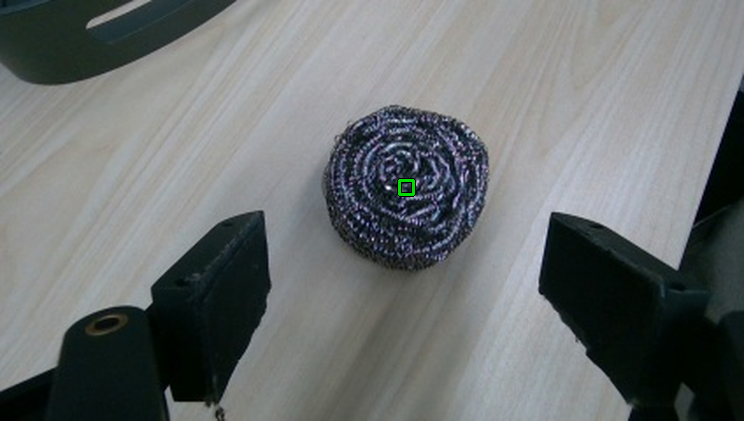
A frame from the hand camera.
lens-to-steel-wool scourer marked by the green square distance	122 mm.
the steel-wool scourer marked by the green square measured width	54 mm.
